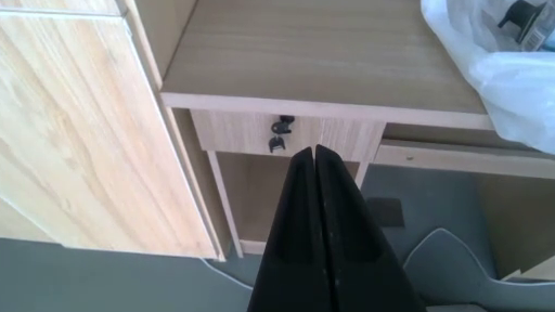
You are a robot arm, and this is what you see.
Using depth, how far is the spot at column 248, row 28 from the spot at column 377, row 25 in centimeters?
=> 21.1
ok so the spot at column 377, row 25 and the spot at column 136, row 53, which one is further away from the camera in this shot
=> spot at column 377, row 25
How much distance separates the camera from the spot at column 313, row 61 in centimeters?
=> 53.8
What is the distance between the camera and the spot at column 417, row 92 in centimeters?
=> 50.0
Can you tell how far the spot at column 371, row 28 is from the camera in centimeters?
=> 59.0
